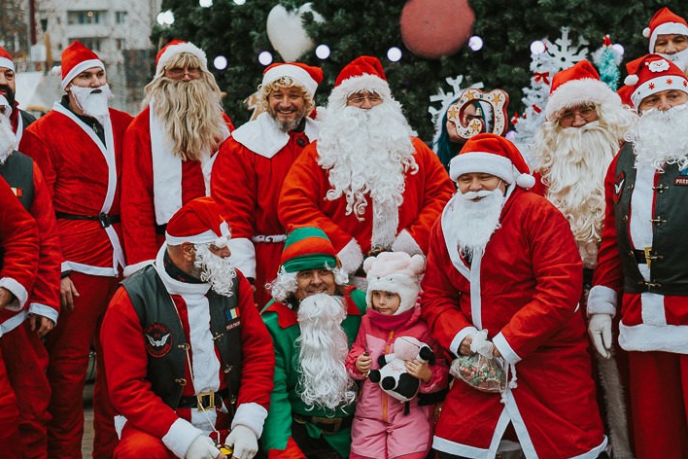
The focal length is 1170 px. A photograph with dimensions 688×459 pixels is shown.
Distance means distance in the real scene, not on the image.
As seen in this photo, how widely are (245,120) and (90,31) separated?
7202 centimetres

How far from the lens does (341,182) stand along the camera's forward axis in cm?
599

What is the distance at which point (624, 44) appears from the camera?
9.01 meters

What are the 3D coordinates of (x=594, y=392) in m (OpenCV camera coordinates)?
(1.14, 0.74, 5.29)

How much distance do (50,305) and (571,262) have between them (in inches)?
101

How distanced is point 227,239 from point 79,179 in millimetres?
1662

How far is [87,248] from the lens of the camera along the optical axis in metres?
6.62

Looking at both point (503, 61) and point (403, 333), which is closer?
point (403, 333)

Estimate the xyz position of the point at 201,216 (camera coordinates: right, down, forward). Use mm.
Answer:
(-625, -57, 5147)

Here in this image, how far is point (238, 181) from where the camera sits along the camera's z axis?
6.32 metres

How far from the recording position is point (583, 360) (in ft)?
17.1

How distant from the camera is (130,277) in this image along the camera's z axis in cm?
525

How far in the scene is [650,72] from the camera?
5.17 m

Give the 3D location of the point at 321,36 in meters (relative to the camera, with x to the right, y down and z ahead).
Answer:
(-0.18, -1.54, 9.39)

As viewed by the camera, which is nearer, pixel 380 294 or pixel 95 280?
pixel 380 294

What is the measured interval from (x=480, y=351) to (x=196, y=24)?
5.77m

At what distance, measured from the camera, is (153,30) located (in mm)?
10548

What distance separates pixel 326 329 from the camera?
5.51 meters

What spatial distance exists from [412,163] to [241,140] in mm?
967

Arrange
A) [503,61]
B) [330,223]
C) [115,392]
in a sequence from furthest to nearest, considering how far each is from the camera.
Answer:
1. [503,61]
2. [330,223]
3. [115,392]

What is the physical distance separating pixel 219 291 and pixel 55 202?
6.02 ft

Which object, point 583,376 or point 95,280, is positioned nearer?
point 583,376

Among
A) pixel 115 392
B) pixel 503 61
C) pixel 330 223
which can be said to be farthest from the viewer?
pixel 503 61
